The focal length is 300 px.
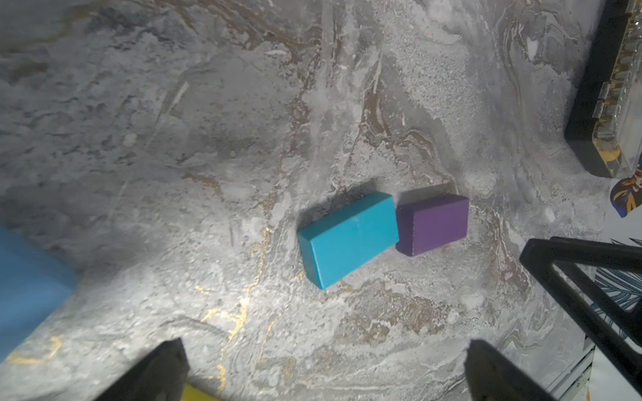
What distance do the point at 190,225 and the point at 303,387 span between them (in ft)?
0.382

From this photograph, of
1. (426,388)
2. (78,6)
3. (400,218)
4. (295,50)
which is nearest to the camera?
(78,6)

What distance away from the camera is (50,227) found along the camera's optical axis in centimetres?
10.6

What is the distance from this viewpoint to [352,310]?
0.191m

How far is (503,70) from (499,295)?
201mm

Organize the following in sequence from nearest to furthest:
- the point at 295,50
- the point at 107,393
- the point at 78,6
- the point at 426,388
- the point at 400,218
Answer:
1. the point at 107,393
2. the point at 78,6
3. the point at 295,50
4. the point at 400,218
5. the point at 426,388

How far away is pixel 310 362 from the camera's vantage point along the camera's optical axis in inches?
7.11

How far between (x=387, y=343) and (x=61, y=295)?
18.8 cm

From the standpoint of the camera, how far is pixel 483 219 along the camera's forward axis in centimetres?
26.0

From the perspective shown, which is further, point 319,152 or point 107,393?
point 319,152

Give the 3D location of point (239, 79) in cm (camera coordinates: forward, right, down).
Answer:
(13.2, -3.6, -5.1)

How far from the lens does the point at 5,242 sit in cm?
9.2

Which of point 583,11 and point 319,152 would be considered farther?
point 583,11

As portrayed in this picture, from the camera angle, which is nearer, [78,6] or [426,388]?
[78,6]

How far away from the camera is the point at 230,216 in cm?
14.0

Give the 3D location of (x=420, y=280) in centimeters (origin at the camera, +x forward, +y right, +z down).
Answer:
(22.5, 7.5, 5.6)

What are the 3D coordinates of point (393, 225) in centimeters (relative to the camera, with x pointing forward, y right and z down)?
(17.8, 4.3, 1.4)

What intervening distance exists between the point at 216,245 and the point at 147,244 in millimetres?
27

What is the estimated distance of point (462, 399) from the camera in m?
0.292

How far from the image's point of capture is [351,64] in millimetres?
162

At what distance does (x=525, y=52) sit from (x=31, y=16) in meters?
0.324

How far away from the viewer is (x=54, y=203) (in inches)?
4.16

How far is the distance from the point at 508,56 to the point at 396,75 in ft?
0.433
